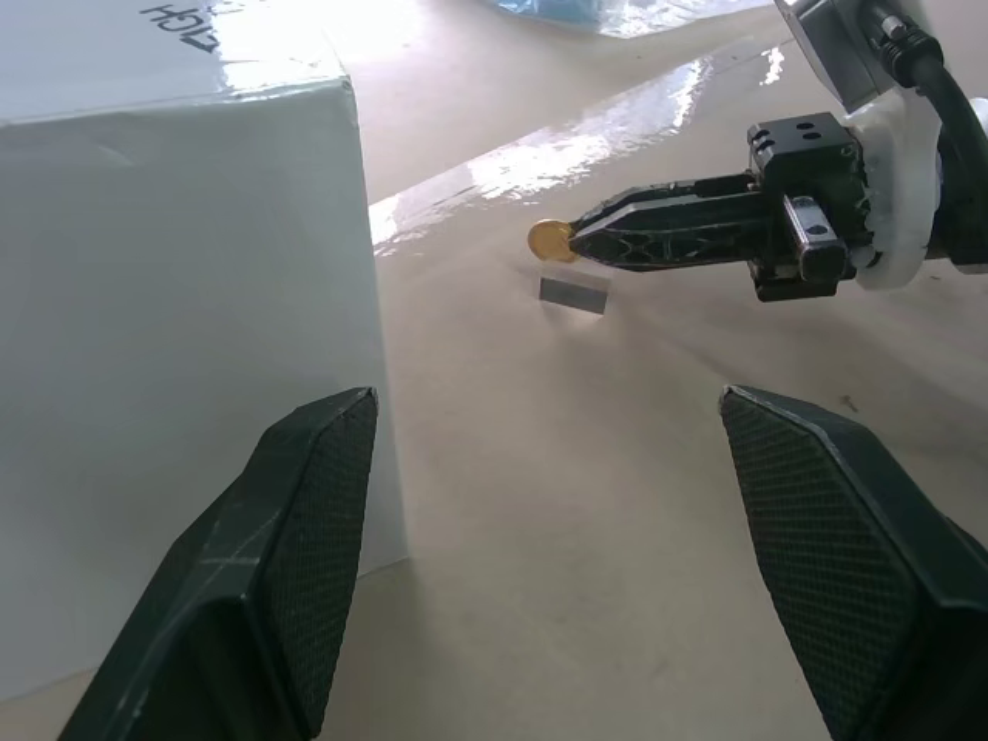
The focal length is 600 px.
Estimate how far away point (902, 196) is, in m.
0.19
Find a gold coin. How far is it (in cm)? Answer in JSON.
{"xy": [548, 238], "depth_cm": 23.7}
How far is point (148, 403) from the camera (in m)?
0.09
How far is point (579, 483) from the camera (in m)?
0.18
